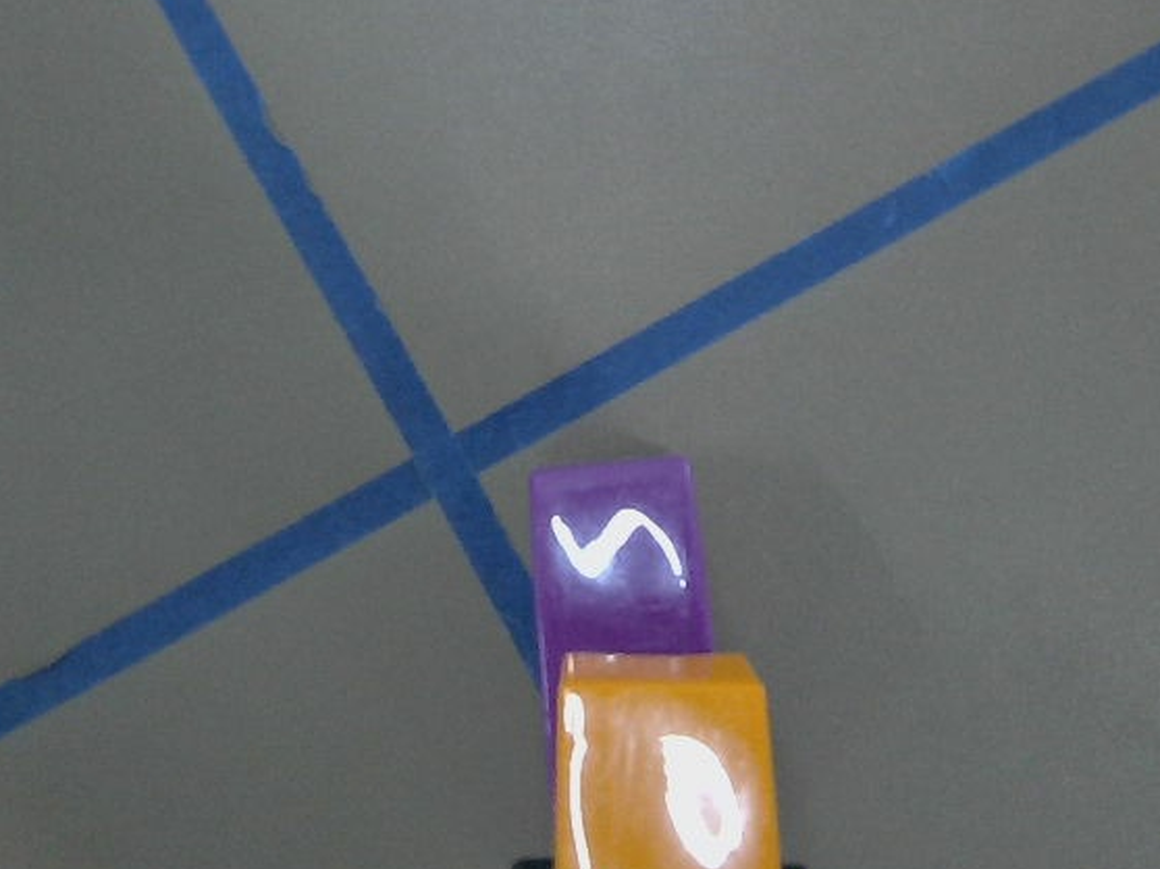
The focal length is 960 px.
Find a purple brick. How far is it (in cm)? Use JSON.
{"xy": [622, 562], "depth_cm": 17.6}
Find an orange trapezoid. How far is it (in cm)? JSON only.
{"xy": [664, 784], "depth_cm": 13.9}
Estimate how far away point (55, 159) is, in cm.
21.3
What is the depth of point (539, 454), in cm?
20.5
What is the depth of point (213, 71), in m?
0.213
